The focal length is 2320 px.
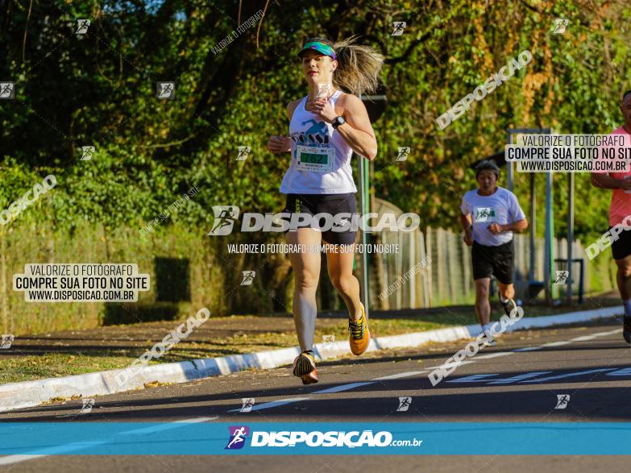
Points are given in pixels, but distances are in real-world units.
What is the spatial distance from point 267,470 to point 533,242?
36066mm

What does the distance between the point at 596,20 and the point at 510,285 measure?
34.1 feet

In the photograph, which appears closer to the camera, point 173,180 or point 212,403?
point 212,403

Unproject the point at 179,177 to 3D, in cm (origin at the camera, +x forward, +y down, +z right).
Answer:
(4198, -106, -246)

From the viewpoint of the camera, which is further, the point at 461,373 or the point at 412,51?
the point at 412,51

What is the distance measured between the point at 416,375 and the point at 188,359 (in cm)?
416

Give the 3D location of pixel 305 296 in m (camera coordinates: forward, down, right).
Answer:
(16.70, 0.43, -0.08)

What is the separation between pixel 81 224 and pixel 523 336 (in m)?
7.28

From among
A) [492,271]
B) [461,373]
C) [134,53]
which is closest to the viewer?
[461,373]

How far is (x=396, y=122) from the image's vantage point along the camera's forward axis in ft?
150

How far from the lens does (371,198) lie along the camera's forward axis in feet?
153

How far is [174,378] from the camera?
21692 millimetres

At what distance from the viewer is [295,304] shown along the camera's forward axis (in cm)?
1683

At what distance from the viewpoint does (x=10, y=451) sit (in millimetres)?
11763

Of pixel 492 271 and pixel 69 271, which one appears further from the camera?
pixel 69 271

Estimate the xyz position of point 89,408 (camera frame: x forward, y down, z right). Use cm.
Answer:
(1605, 119, -156)

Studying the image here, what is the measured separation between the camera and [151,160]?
136 feet

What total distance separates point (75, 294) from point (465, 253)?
1354 inches

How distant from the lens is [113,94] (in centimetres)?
4095

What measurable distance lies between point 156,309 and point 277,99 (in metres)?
5.90

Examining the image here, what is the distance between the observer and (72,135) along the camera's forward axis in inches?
1617

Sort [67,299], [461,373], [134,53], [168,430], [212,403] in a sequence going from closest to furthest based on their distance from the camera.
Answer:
[168,430], [212,403], [461,373], [67,299], [134,53]

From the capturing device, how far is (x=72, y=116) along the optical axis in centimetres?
4086
